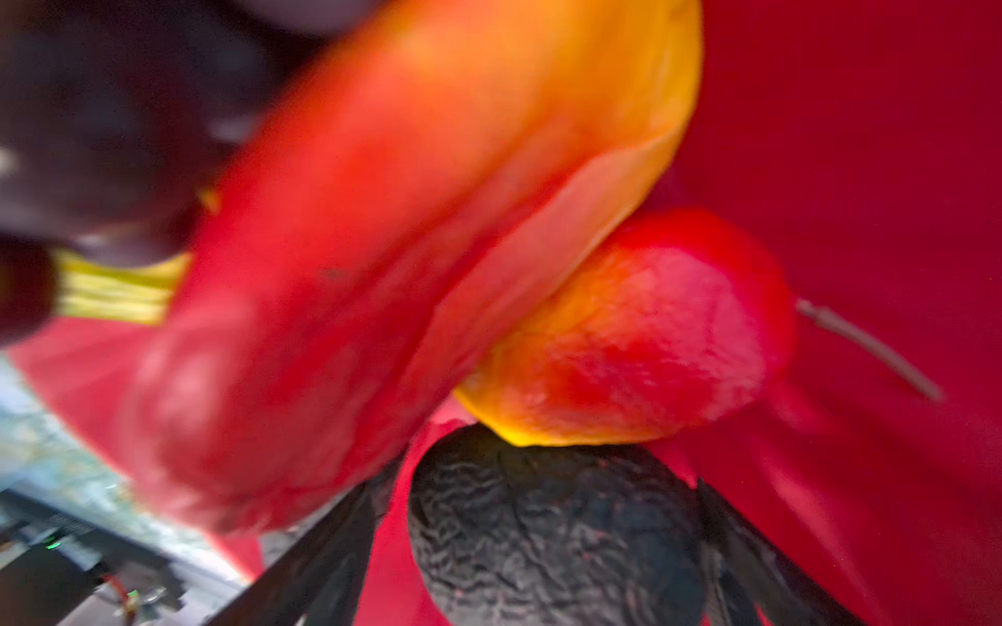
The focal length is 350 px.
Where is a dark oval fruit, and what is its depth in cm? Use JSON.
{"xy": [558, 541], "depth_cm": 7.1}
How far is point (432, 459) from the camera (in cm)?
9.0
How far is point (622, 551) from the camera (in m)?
0.068
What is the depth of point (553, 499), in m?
0.074
